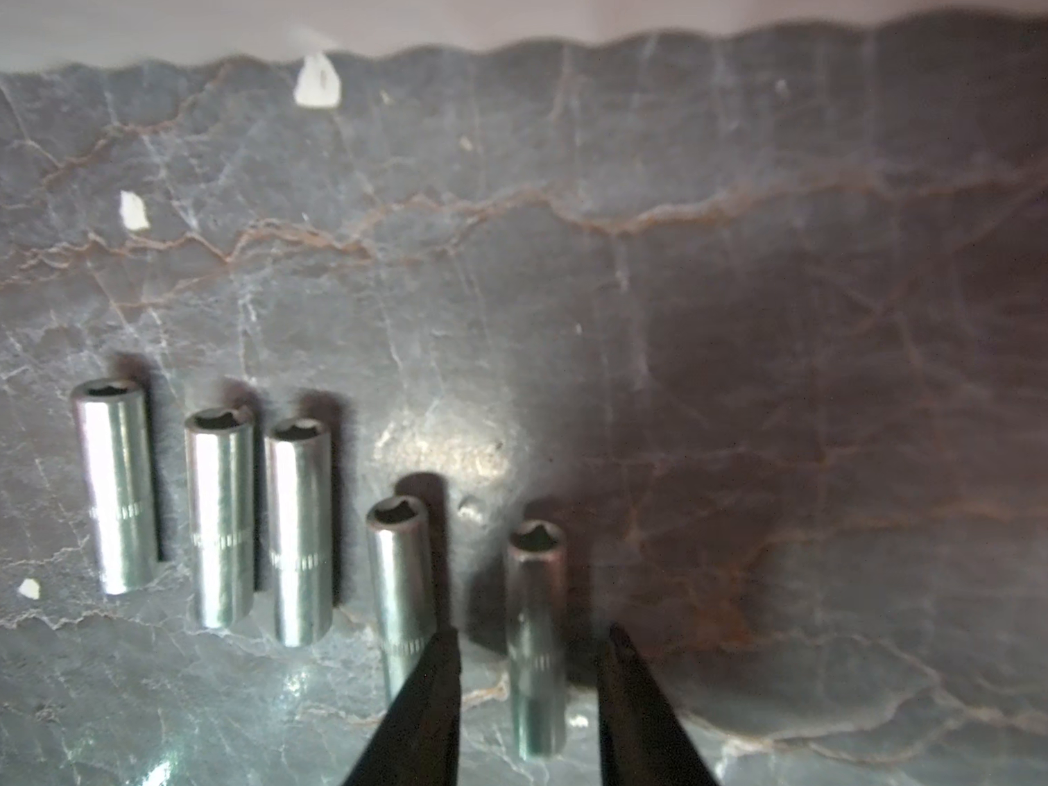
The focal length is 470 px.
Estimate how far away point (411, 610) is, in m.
0.09
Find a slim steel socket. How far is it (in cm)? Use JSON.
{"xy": [537, 585], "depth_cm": 8.6}
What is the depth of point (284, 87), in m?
0.08
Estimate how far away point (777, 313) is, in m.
0.07
